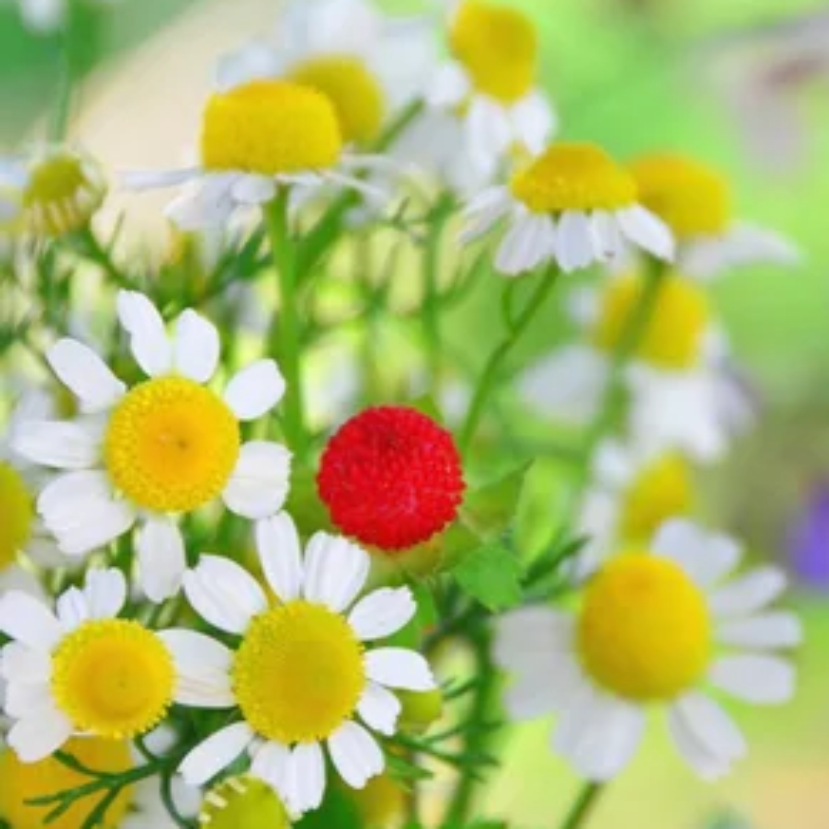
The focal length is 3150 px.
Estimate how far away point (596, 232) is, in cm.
21.5
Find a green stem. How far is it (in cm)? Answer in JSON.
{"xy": [289, 326], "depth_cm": 21.5}
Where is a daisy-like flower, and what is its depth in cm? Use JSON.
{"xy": [653, 653], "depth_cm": 22.9}
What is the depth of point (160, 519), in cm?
20.3
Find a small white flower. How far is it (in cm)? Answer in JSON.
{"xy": [303, 665], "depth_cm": 19.5}
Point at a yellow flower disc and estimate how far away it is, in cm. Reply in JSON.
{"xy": [645, 628], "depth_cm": 22.8}
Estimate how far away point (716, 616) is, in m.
0.234
